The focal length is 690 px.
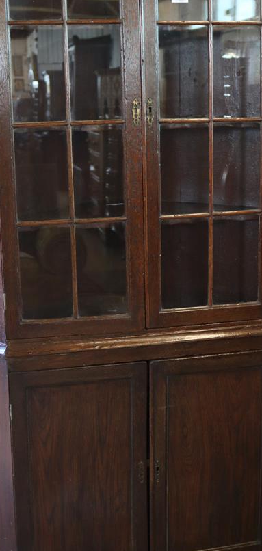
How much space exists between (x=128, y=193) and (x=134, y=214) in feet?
0.19

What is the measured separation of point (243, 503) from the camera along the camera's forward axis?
6.74 ft

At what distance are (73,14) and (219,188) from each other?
0.60 metres

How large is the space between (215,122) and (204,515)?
44.3 inches

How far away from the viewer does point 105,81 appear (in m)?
1.77

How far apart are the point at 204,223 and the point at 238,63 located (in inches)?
17.4

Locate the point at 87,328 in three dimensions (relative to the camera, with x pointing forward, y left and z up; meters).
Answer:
(1.85, 0.12, -0.14)

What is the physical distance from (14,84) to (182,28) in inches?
18.2

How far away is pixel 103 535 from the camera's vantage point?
1.98m

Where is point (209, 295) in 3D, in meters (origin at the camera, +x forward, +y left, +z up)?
(1.92, -0.22, -0.06)

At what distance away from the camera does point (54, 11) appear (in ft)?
5.54

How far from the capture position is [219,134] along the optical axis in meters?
1.87

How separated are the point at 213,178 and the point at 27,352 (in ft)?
2.25

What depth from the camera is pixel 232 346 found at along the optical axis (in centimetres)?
194

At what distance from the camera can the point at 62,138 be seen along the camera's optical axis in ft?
5.78

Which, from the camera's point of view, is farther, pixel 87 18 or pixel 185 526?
pixel 185 526

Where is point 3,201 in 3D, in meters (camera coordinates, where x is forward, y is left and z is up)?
(1.75, 0.32, 0.19)

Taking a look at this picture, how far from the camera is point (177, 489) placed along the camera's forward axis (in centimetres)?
200

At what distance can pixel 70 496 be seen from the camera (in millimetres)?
1936
